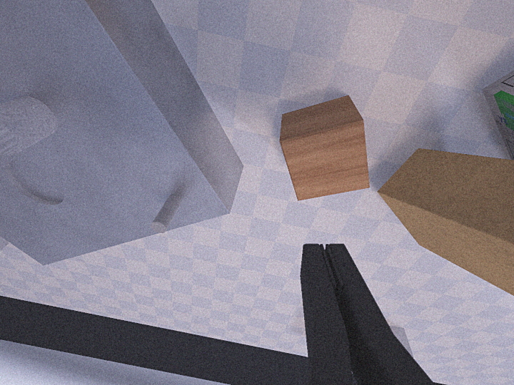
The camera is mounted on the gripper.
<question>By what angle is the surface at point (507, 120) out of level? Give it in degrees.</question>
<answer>90</answer>
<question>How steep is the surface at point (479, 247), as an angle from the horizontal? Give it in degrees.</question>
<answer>60</answer>
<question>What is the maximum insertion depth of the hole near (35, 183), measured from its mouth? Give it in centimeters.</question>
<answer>0.4</answer>
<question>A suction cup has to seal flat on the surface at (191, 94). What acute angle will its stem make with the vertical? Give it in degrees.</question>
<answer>90</answer>
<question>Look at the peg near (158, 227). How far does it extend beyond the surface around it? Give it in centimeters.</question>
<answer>2.6</answer>
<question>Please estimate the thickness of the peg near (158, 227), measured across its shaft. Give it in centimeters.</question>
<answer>0.9</answer>
